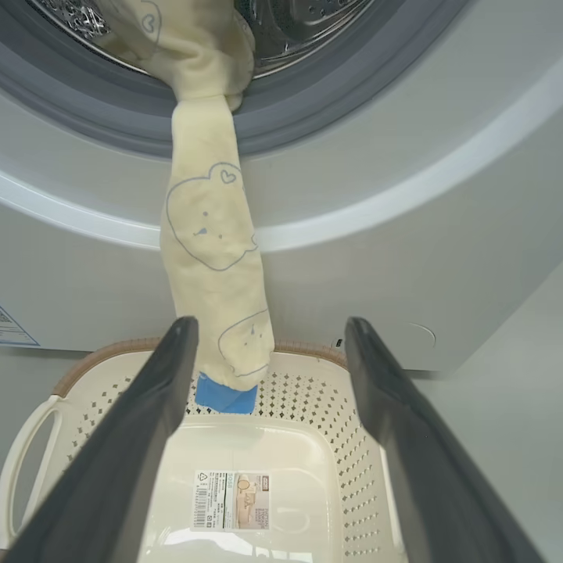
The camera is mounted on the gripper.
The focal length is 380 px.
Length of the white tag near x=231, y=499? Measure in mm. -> I'd say 77mm.
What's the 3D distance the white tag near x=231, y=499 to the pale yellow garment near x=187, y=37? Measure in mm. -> Around 404mm, point to point.
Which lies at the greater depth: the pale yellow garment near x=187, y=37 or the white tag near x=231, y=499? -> Farther: the white tag
